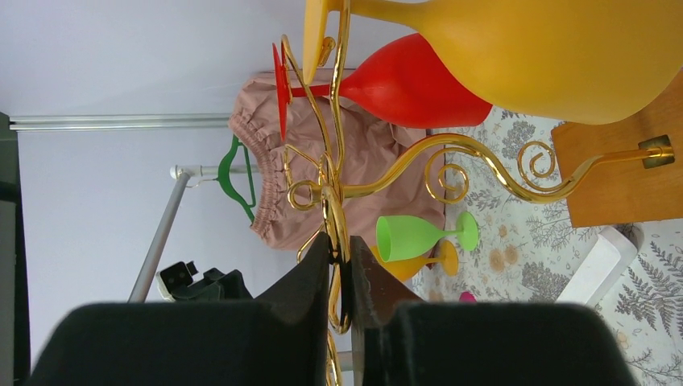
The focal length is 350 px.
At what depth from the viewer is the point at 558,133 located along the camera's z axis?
412 millimetres

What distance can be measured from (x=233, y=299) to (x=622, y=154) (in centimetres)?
47.9

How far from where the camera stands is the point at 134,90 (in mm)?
710

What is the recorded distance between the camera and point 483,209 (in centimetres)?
60.3

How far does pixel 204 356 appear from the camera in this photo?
1.19 inches

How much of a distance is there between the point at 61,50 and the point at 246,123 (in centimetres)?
30.6

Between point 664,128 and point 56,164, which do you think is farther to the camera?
point 56,164

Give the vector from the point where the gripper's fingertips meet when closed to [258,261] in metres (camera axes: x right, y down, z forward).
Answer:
(-0.223, 0.149, 0.749)

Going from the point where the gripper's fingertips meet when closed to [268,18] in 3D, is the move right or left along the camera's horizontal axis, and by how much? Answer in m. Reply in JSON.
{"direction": "left", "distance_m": 0.112}

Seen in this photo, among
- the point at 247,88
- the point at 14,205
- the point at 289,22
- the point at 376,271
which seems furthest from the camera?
the point at 14,205

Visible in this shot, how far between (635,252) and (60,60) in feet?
2.796

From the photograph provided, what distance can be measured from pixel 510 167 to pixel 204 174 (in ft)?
1.953

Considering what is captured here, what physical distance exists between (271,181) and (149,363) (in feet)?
2.418

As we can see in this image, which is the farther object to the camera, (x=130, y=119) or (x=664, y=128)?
(x=130, y=119)

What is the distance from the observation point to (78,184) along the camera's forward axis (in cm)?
83.5

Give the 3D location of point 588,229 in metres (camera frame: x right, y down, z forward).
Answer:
(0.285, 0.038, 0.404)

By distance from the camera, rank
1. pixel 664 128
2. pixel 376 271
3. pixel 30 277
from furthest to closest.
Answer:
pixel 30 277 > pixel 664 128 > pixel 376 271

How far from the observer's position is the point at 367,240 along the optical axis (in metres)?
0.849

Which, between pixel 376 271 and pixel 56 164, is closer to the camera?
pixel 376 271

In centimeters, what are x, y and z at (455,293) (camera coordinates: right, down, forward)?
(22.7, 19.9, 71.2)

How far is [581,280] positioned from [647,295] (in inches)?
2.30

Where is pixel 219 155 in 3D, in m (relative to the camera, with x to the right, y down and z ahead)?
(-0.327, -0.108, 0.907)

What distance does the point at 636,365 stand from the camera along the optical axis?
0.358 m

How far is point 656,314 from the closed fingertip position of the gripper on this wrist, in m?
0.371

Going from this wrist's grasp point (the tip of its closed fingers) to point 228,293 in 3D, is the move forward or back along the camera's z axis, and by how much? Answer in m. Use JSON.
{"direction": "forward", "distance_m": 0.325}

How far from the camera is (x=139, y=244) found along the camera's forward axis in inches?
33.58

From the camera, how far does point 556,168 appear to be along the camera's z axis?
1.448 ft
